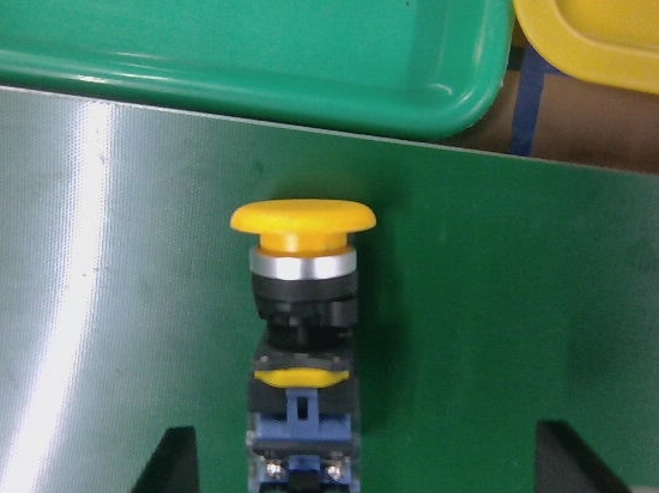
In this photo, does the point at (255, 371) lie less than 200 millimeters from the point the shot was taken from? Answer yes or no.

Yes

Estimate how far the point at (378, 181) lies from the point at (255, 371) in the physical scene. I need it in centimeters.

6.6 centimeters

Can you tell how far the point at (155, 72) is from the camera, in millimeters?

210 millimeters

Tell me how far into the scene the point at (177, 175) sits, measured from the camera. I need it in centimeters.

16.8 centimeters

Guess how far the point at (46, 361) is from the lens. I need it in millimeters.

175 millimeters

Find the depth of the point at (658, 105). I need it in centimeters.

23.2 centimeters

